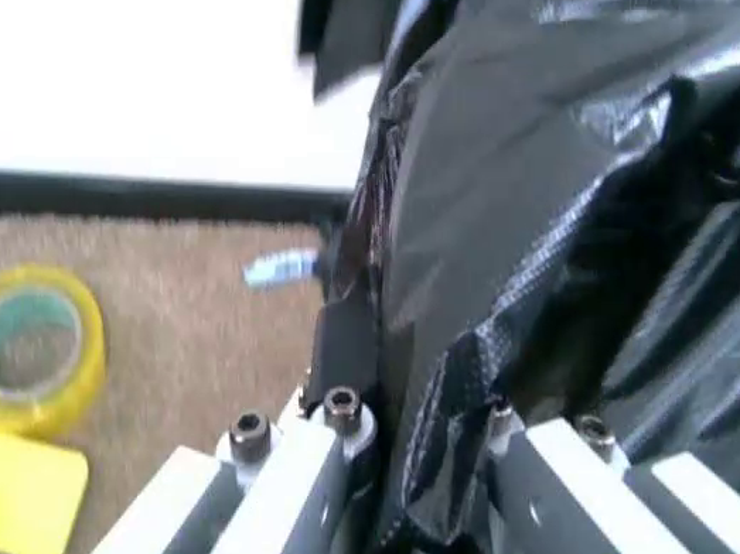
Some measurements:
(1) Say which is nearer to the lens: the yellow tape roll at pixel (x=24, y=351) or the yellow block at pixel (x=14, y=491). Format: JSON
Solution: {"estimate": "yellow block"}
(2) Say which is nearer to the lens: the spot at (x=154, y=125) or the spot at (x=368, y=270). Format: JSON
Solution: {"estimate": "spot at (x=368, y=270)"}
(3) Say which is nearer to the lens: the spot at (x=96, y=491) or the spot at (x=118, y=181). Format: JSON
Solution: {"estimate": "spot at (x=96, y=491)"}
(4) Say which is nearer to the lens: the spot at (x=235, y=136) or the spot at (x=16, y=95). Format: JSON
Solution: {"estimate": "spot at (x=16, y=95)"}
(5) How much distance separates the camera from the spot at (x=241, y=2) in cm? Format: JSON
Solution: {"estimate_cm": 37.7}
